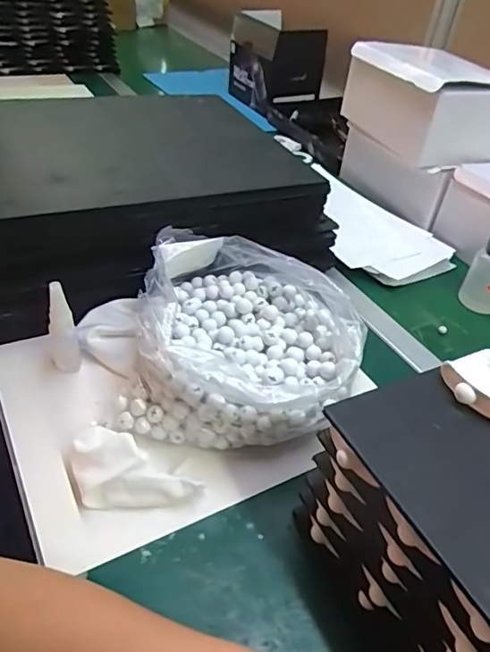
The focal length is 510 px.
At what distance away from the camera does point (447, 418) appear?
38.1 cm

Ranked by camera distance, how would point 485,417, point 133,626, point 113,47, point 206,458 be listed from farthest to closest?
point 113,47, point 206,458, point 485,417, point 133,626

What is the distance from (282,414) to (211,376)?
72mm

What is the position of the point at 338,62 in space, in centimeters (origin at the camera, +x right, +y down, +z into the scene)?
(21.7, -61.4, 119.5)

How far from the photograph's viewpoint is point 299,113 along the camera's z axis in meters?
1.275

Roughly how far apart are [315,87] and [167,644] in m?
1.249

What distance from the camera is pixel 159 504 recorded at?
0.444 m

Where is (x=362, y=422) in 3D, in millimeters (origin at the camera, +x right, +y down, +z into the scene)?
(86, 70, 374)

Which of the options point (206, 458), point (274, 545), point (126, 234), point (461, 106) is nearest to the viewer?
point (274, 545)

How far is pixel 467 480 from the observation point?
0.341m

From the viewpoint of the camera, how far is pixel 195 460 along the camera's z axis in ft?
1.577

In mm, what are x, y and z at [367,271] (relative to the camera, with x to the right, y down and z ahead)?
(181, -80, 756)

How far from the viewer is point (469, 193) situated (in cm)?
77.6

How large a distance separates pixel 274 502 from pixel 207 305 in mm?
215

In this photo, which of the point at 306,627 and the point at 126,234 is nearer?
the point at 306,627

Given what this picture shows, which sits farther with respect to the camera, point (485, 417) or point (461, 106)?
point (461, 106)

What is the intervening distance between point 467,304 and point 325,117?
74.0cm

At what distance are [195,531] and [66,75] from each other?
1.270m

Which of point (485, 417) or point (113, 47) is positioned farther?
point (113, 47)

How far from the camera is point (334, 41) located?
3.743 ft

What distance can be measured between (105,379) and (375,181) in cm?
74.5

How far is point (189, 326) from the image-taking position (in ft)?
1.713

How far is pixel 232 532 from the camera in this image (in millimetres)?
440
